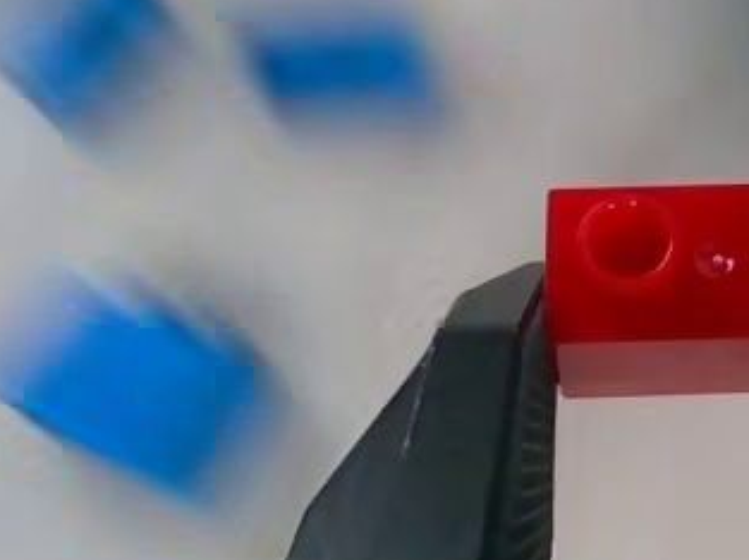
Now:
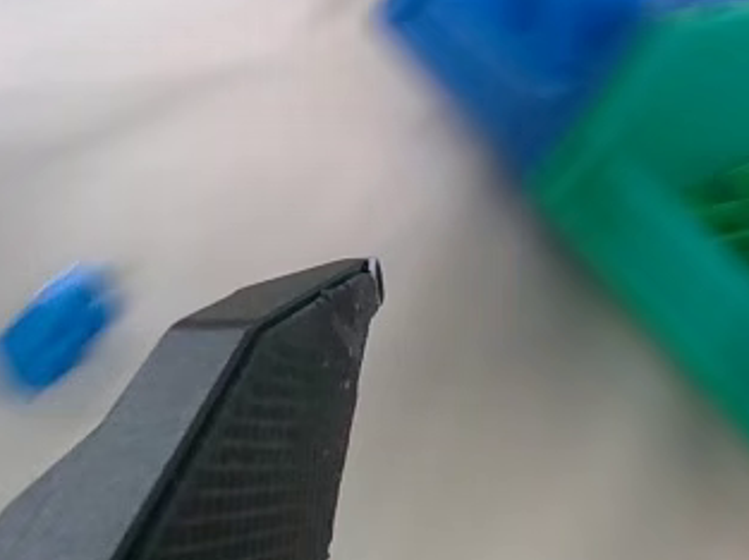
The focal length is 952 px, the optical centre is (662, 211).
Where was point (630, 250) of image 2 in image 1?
out of view
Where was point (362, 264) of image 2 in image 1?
on the gripper
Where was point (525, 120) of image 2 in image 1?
out of view
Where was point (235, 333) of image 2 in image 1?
on the gripper
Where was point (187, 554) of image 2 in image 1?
on the gripper
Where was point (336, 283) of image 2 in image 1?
on the gripper
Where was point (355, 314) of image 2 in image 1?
on the gripper
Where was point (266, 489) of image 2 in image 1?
on the gripper
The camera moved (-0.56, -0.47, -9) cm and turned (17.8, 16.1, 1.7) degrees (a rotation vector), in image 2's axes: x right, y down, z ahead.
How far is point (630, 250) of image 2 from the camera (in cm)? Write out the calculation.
Match in image 1: out of view, so can't triangulate
Depth by eye ~ 25.7 cm
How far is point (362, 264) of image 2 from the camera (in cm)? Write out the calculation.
Match in image 1: it moves with the camera, so can't triangulate
Depth by eye ~ 10.0 cm
